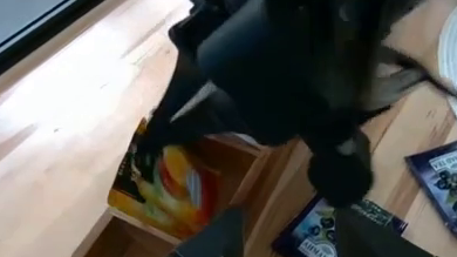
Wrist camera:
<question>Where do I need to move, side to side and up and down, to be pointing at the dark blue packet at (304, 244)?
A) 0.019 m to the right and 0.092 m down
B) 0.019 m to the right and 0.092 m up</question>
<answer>A</answer>
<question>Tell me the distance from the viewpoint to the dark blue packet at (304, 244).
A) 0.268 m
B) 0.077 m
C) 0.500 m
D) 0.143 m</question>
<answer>A</answer>
